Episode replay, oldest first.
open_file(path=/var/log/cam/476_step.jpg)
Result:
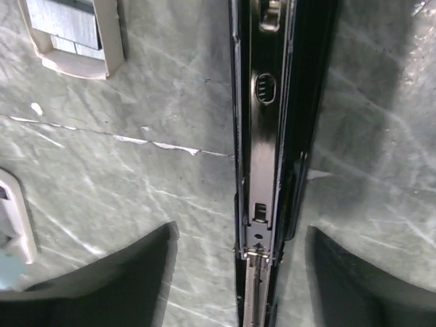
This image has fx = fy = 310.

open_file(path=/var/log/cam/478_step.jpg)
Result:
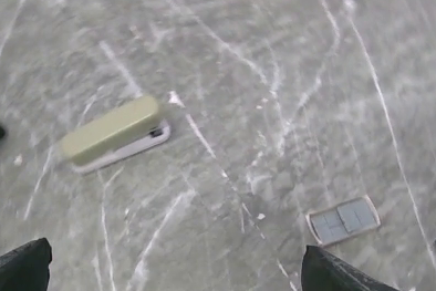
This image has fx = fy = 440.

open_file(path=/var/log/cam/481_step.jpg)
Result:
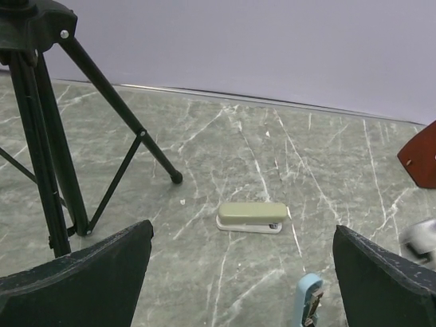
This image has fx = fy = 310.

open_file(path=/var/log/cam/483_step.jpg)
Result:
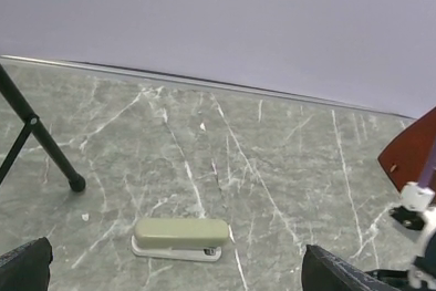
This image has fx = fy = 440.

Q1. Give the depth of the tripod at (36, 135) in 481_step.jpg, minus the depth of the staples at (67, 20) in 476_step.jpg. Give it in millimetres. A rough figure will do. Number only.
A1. 114

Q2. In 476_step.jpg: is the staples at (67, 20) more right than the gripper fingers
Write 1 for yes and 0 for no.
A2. 0

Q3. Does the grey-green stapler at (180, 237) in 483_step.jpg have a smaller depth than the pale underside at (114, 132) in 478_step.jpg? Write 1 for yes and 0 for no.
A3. 0

